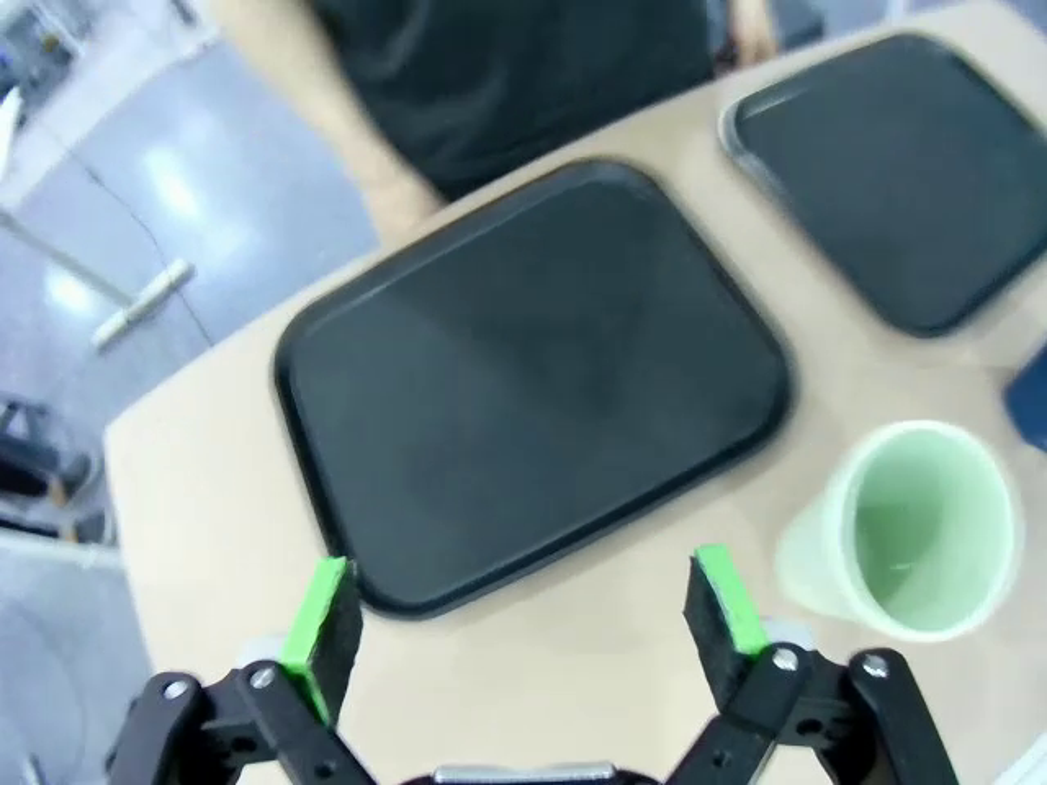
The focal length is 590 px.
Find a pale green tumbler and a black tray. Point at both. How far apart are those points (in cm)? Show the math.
Pale green tumbler: at (907, 548), depth ≈ 27.4 cm
Black tray: at (550, 363), depth ≈ 41.3 cm
Gap in the image plane ≈ 22.2 cm
Depth gap = 41.3 - 27.4 = 13.9 cm
Distance = √(gap in the image plane² + depth gap²) = √(22.2² + 13.9²) = 26.2 cm
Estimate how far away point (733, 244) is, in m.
0.421
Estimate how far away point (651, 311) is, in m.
0.412
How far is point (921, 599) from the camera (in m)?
0.236
